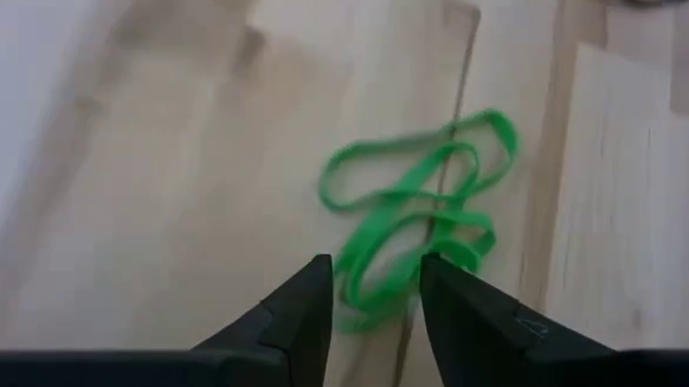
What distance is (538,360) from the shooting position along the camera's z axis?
0.175ft

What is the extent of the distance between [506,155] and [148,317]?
0.440 feet

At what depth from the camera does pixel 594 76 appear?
16.1cm

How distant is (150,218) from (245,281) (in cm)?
3.7

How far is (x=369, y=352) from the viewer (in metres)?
0.119

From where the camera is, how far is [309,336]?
2.77 inches

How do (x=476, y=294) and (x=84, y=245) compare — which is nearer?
(x=476, y=294)

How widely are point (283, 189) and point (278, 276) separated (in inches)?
1.14

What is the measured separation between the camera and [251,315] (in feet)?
0.227

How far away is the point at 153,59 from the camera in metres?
0.138

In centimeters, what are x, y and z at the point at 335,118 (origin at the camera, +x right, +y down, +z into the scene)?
(-0.3, -2.7, 14.0)

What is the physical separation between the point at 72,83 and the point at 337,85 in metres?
0.092

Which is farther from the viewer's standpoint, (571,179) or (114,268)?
(571,179)

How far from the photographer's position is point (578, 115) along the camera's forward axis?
0.154 metres

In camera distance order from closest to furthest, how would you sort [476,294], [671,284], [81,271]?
[476,294], [81,271], [671,284]

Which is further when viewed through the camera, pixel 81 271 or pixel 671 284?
pixel 671 284

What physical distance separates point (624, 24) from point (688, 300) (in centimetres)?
11.9

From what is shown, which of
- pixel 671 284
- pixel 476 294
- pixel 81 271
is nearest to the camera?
pixel 476 294

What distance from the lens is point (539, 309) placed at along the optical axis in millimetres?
129

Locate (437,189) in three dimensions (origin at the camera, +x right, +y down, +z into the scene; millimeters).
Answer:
(33, -1, 137)

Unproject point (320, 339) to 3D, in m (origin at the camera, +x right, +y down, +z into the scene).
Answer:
(-0.005, 0.031, 0.082)

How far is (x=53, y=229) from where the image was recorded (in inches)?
4.63

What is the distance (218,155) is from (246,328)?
0.080 metres
